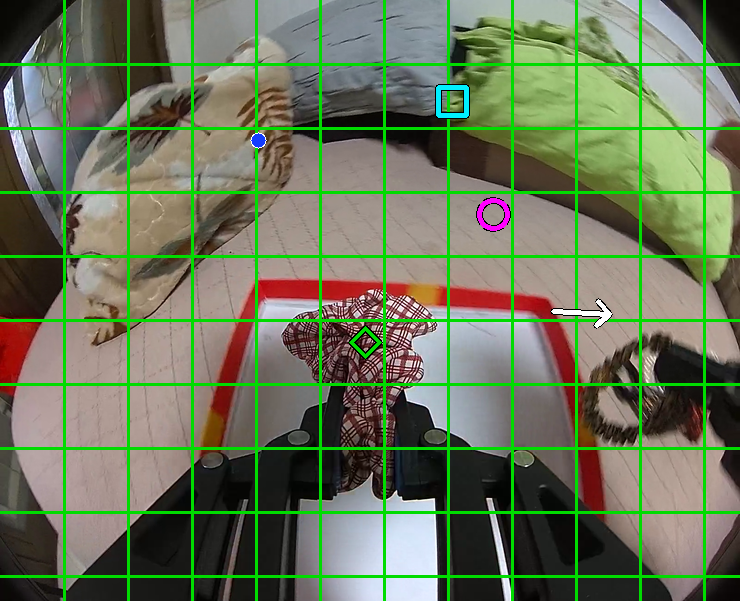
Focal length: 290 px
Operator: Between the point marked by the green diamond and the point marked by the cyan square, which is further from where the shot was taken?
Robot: The point marked by the cyan square.
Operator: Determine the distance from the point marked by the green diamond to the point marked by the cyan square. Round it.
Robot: 0.44 m.
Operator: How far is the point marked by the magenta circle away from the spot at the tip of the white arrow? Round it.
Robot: 0.21 m.
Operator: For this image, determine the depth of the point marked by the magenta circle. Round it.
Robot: 0.36 m.
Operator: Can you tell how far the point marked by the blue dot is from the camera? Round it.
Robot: 0.28 m.
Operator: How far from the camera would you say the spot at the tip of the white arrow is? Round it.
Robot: 0.25 m.
